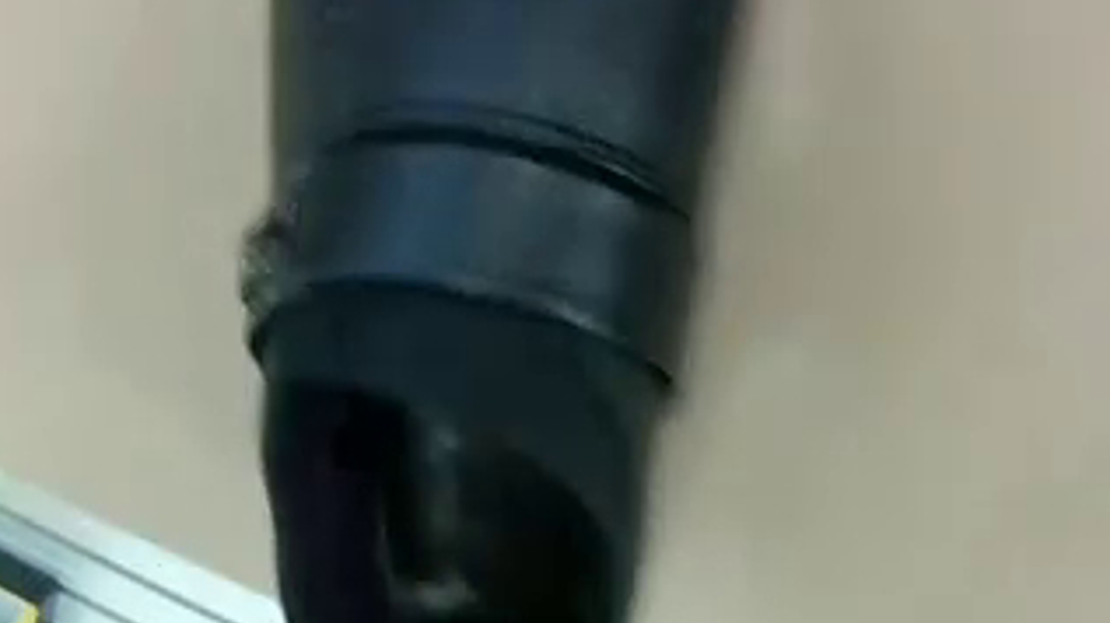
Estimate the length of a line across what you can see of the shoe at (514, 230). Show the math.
Actual size ≈ 6.9 cm
Edge pixels: (265, 210), (694, 246)
Size in pixels = √((694 - 265)² + (246 - 210)²) = 431 px
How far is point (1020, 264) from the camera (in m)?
0.240
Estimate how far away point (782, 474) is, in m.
0.287
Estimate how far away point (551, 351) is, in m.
0.184
